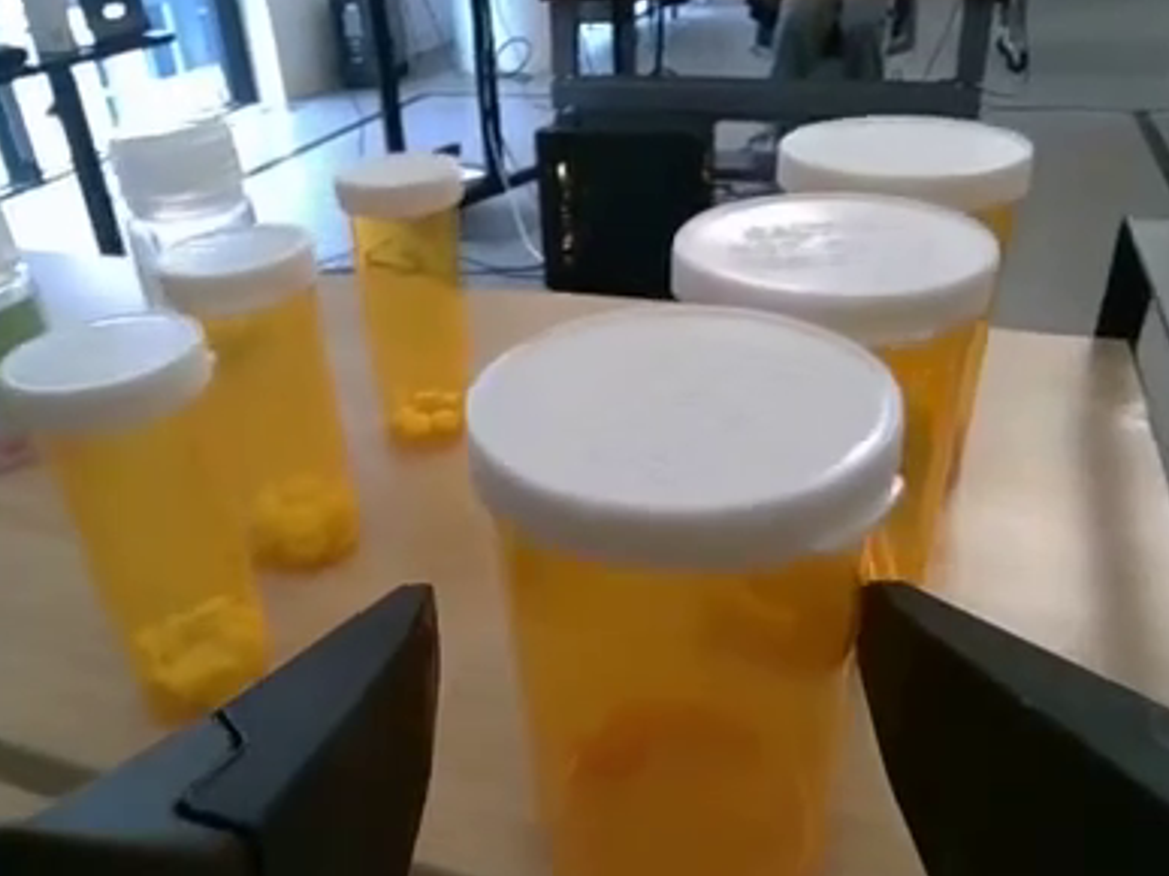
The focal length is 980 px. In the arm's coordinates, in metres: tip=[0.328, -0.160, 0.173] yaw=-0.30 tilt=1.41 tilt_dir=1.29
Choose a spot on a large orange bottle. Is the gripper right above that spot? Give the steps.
Large orange bottle: pixel (681, 611)
Going straight down, the gripper lands at: (665, 620)
Offset right in the picture: about 0.001 m
Offset up in the picture: about -0.013 m
Picture right, in the arm's axes = (cos(yaw), sin(yaw)) = (cos(-0.30), sin(-0.30)) = (0.955, -0.296)
Picture up, in the arm's axes = (-sin(yaw), cos(yaw)) = (0.296, 0.955)
Move = offset right * picture right + offset up * picture up = 0.001 * (0.955, -0.296) + (-0.013) * (0.296, 0.955) = (-0.003, -0.013) m
New position = tip + move = (0.328, -0.160) + (-0.003, -0.013) = (0.325, -0.173) m
Length of the move = sqrt((-0.003)^2 + (-0.013)^2) = 0.013 m
Lined up (within 0.02 m)? 0.013 < 0.02, so yes
